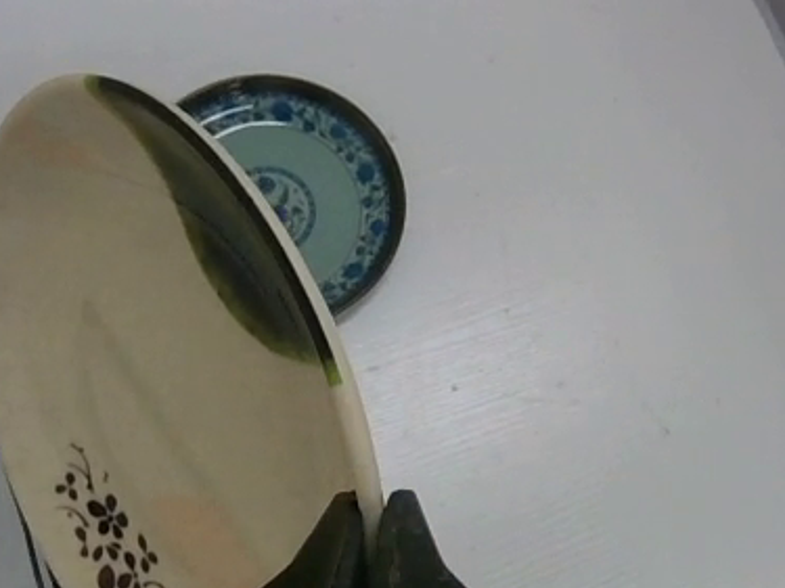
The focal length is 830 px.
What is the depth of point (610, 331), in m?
0.481
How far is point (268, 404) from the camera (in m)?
0.178
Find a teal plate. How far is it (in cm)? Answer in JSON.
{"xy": [308, 147], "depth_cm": 47.6}
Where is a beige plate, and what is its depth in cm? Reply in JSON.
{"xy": [174, 402], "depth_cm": 19.6}
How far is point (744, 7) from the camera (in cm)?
53.7
